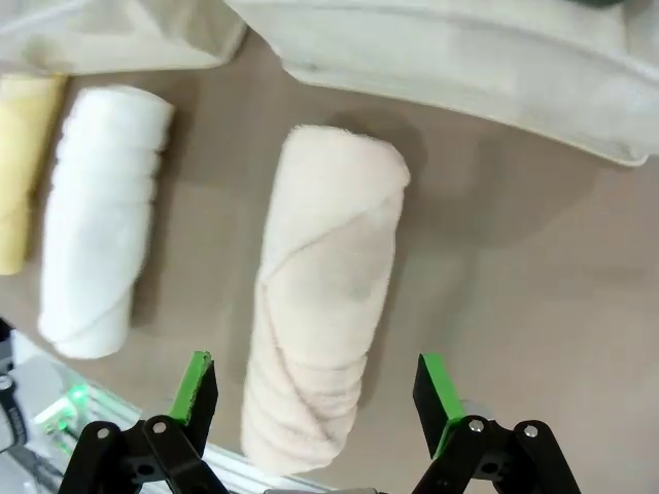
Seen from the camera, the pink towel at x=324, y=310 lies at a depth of 19.9 centimeters.
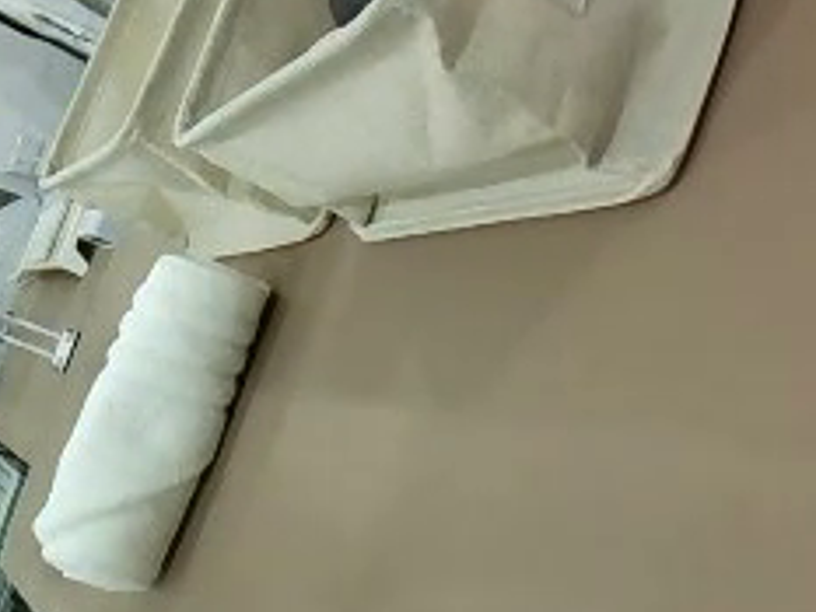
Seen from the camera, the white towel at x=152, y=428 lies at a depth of 74.7 centimeters.
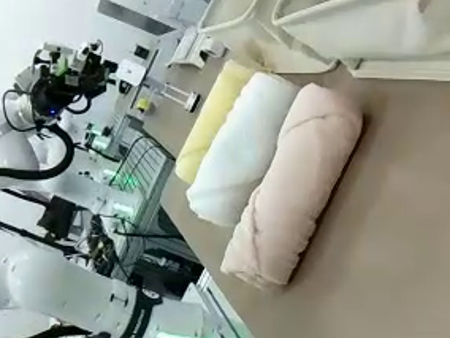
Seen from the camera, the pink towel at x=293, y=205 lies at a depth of 56.5 centimeters.
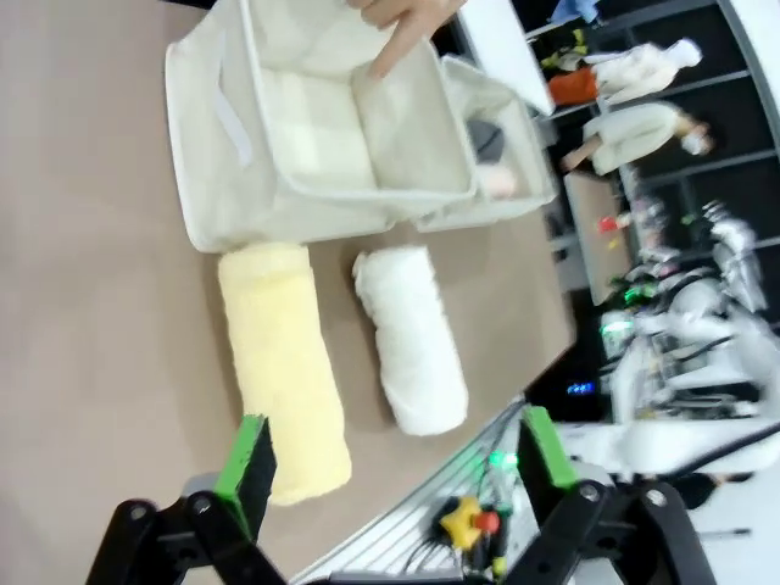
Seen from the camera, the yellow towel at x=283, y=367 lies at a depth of 33.0 centimeters.
